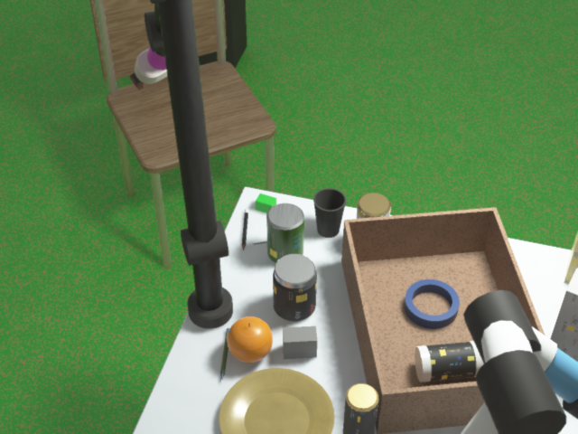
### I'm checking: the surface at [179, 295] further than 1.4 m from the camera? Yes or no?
yes

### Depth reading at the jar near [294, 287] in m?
1.69 m

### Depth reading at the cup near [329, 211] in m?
1.84 m

